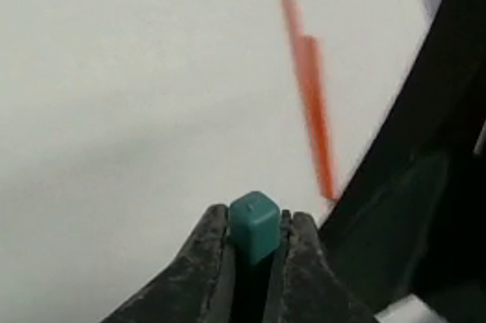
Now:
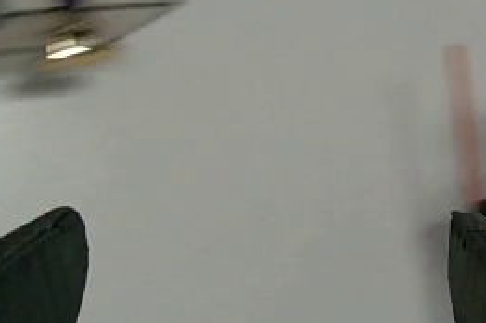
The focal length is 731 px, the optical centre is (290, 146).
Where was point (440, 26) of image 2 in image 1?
out of view
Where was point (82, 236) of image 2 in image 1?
on the gripper
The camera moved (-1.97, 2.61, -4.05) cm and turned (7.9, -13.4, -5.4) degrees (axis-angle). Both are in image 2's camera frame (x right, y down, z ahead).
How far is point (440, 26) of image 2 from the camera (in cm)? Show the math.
Match in image 1: out of view, so can't triangulate
Estimated depth ≈ 57.4 cm
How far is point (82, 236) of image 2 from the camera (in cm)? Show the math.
Match in image 1: it moves with the camera, so can't triangulate
Estimated depth ≈ 14.7 cm
